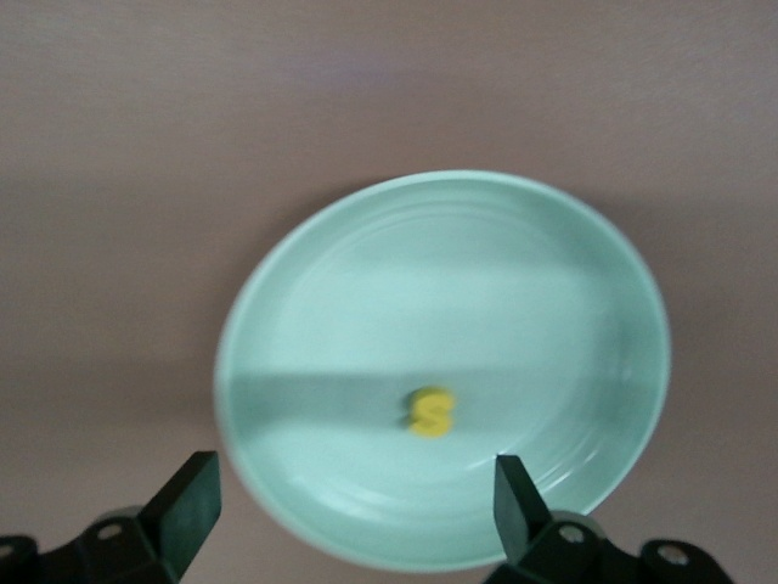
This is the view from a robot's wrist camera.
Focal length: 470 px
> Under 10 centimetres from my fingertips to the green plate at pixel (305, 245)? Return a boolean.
true
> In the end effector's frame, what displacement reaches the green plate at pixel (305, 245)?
2.3 centimetres left, 7.6 centimetres up, 3.1 centimetres forward
